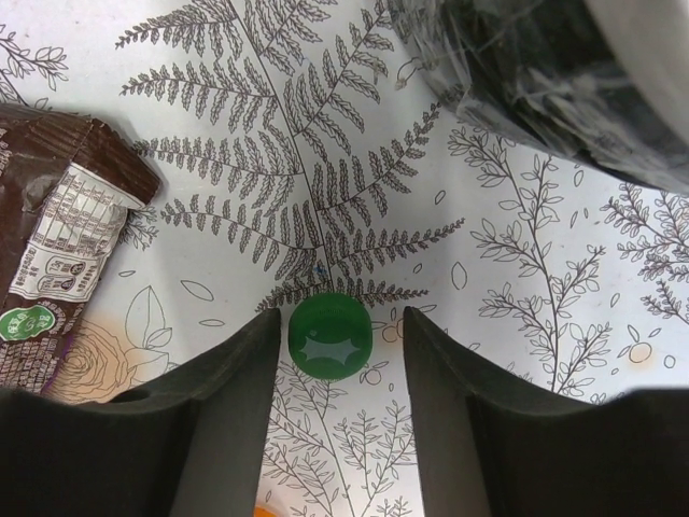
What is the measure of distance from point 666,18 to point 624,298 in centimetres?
14.8

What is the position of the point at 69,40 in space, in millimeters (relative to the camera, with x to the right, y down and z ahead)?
(-79, -64, 120)

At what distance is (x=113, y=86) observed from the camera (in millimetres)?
124

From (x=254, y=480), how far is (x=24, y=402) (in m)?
0.084

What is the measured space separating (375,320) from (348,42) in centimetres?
9.1

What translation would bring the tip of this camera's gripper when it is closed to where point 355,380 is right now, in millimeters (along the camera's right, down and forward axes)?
(6, 26, 14)

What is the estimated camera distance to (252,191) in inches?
5.38

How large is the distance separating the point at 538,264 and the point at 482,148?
0.047m

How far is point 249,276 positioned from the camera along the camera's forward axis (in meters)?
0.147

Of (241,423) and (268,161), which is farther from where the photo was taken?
(268,161)

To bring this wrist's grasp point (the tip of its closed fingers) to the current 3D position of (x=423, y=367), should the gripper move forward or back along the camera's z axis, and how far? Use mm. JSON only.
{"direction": "back", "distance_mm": 42}

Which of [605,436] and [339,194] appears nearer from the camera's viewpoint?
[605,436]

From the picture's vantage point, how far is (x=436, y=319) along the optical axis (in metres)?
0.155

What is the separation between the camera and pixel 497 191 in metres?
0.139

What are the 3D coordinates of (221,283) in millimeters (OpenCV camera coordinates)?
(-43, 7, 148)

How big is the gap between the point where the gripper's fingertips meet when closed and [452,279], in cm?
4.2

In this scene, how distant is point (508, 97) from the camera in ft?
0.220

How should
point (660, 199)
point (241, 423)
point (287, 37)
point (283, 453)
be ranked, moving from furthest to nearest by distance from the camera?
point (283, 453)
point (660, 199)
point (287, 37)
point (241, 423)

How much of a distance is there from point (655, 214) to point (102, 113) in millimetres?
183

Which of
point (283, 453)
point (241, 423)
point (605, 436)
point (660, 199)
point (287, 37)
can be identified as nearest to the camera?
point (605, 436)

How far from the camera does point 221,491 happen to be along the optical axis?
7.9cm

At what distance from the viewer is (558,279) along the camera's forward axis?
5.96 inches

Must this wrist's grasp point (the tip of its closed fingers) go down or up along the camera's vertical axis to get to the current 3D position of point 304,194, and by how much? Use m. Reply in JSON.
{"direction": "up", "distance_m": 0.041}

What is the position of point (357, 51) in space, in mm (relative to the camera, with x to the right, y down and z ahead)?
(4, -62, 123)

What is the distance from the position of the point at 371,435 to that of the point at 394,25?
0.148 metres

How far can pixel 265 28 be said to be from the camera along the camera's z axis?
12.1 centimetres
